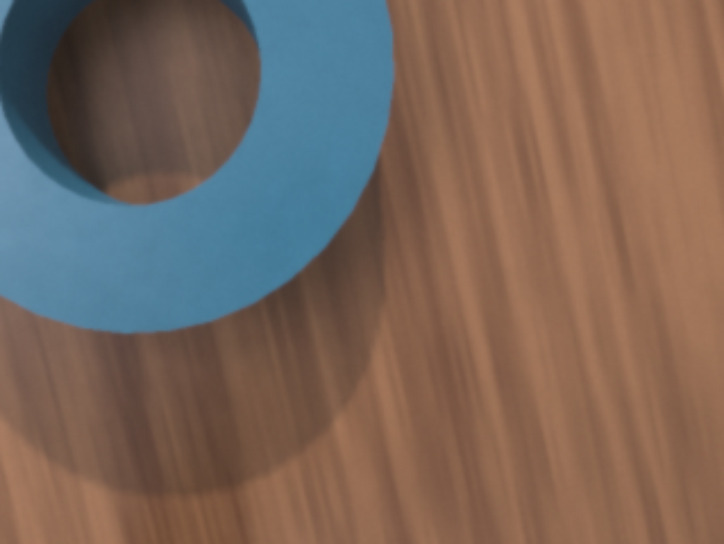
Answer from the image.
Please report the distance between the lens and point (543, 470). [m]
Around 0.120 m
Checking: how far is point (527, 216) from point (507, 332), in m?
Around 0.017 m
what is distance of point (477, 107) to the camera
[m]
Around 0.115 m
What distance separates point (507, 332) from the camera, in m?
Around 0.118 m
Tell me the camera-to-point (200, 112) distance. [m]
Around 0.112 m
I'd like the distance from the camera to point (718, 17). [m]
Around 0.117 m
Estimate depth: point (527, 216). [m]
Around 0.117 m
